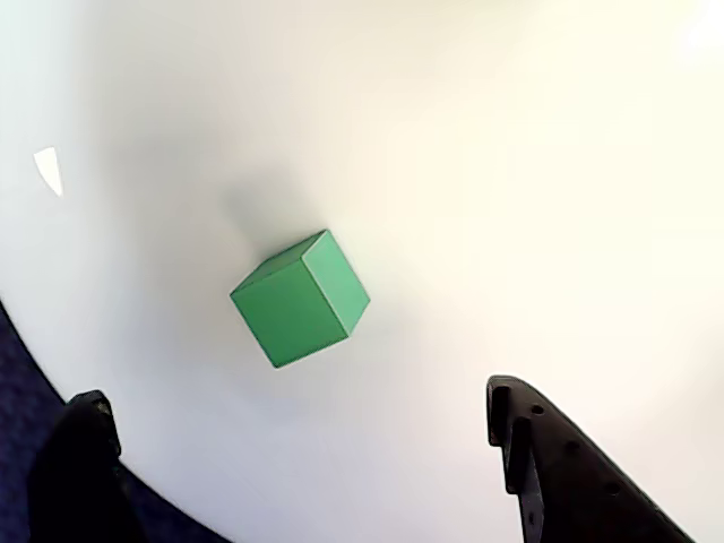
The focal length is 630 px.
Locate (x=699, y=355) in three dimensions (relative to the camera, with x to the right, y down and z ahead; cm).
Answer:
(8.2, 2.5, 15.5)

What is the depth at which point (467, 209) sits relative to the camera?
0.509 ft

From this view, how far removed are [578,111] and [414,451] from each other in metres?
0.105

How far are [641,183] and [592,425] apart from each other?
0.228ft

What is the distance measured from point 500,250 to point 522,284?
0.011m

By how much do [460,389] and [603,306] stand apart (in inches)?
1.80

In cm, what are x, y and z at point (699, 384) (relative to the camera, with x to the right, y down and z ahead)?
(8.3, 3.3, 15.7)

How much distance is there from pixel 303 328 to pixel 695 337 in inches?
4.08

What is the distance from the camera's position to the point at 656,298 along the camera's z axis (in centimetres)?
15.3

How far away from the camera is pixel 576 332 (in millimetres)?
159

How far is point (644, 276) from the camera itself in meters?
0.152

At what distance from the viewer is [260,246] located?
0.160 metres

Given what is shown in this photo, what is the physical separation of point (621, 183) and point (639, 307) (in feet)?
0.109

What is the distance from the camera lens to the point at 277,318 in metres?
0.133

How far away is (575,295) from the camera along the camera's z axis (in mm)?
157

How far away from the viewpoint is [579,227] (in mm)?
151

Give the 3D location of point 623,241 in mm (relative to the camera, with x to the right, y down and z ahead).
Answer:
(55, -7, 150)

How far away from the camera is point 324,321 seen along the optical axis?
0.438 feet
